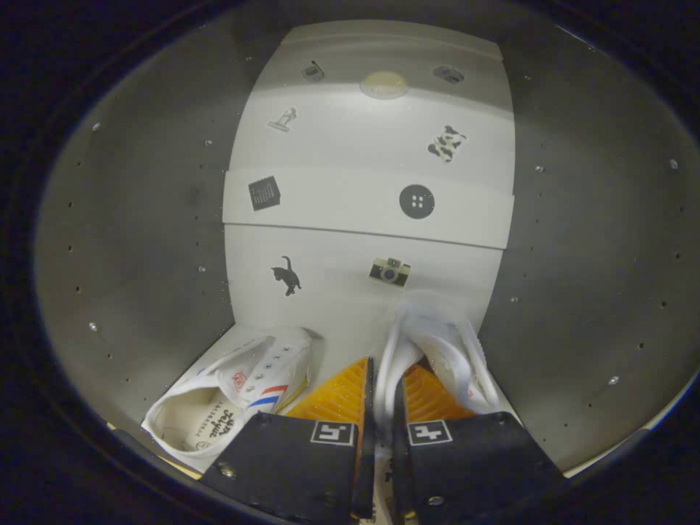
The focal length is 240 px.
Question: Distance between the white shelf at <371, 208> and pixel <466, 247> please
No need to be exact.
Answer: 12 centimeters

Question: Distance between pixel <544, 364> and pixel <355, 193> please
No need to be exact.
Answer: 26 centimeters

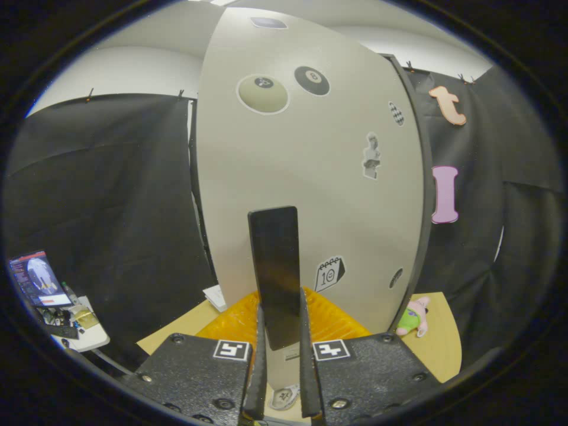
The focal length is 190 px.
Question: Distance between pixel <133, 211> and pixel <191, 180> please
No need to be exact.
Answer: 41 centimeters

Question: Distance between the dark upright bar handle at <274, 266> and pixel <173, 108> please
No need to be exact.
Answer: 121 centimeters

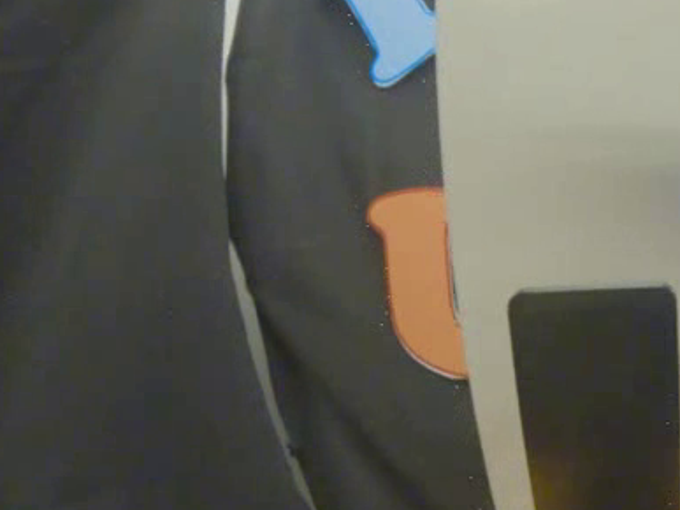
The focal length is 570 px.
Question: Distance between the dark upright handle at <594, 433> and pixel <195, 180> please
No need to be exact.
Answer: 89 centimeters

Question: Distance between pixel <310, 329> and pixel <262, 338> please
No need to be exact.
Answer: 11 centimeters

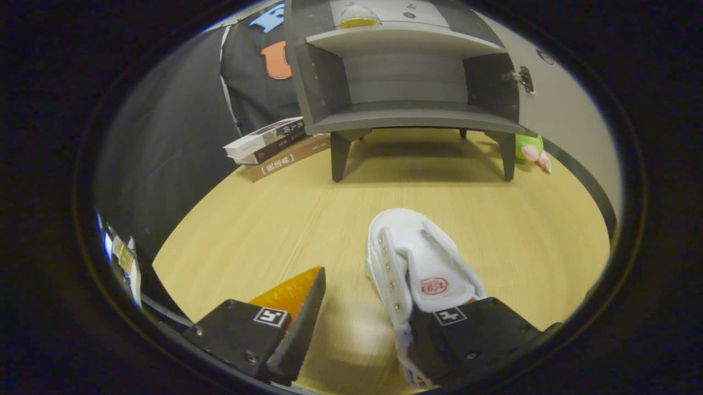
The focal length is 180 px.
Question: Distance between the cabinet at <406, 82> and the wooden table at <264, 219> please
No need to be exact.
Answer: 52 centimeters

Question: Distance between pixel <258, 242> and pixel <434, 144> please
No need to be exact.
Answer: 48 centimeters

